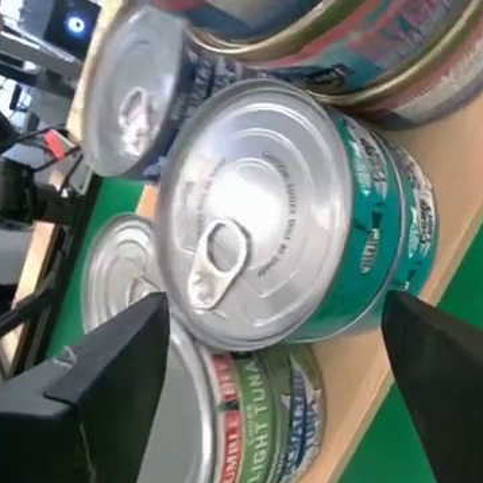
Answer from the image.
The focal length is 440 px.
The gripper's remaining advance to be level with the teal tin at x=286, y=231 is 1 inch.
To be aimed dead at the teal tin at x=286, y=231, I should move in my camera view up.
